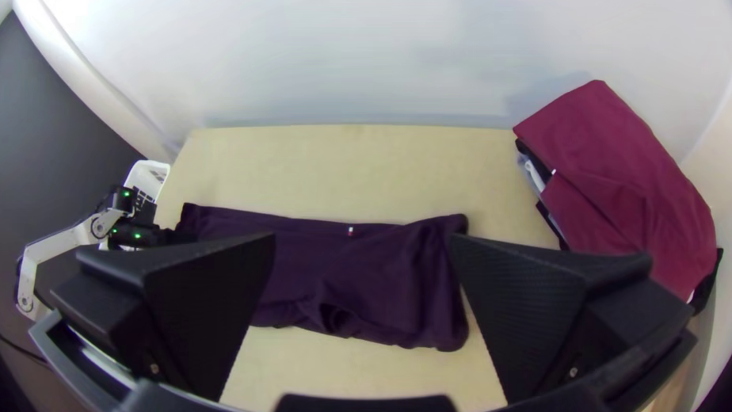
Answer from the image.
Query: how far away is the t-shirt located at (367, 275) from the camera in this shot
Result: It's 373 millimeters away.
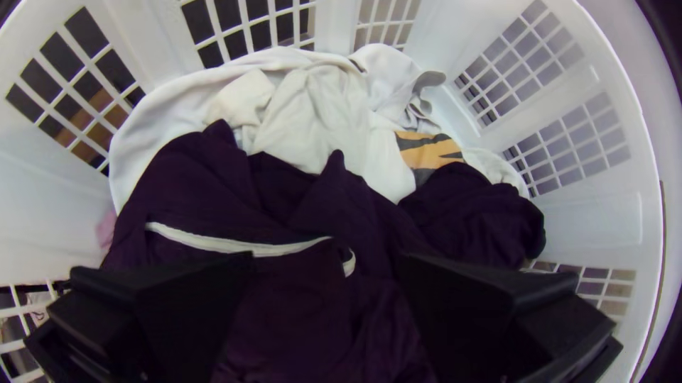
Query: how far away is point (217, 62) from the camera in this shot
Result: It's 151 millimeters away.
